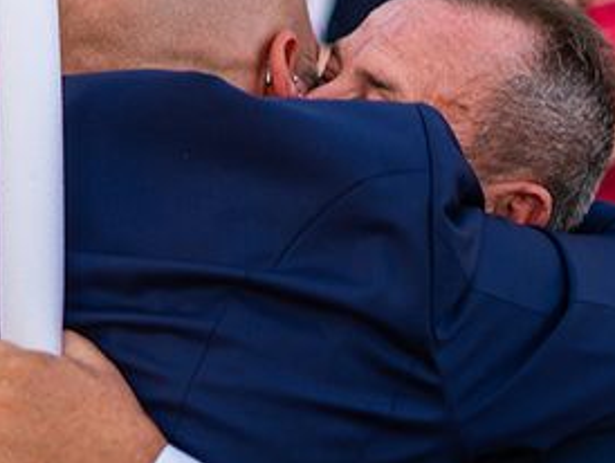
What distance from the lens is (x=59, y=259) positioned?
4.44 ft

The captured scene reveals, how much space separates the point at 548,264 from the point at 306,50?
266 mm

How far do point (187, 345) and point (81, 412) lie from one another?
0.29 feet

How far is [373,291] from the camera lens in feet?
4.57

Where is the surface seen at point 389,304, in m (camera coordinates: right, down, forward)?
(0.06, 0.05, 1.40)

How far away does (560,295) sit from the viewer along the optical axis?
1524 millimetres

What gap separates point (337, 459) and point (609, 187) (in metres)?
2.45

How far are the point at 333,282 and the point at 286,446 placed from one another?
0.39 ft

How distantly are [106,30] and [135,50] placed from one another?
1.2 inches

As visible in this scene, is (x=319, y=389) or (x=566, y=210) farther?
(x=566, y=210)

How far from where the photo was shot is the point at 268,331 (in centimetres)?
139

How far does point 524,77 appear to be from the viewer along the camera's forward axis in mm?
1647

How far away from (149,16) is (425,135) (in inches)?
9.2

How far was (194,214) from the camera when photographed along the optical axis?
1.40 m

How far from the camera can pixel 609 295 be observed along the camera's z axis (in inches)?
61.1

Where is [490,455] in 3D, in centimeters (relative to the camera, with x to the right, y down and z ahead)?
(14, 17, 152)

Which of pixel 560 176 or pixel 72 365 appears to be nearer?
pixel 72 365

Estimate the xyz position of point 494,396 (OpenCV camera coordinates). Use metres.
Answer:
(0.14, 0.12, 1.46)

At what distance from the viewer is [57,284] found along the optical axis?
4.45ft

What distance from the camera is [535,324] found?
4.89ft
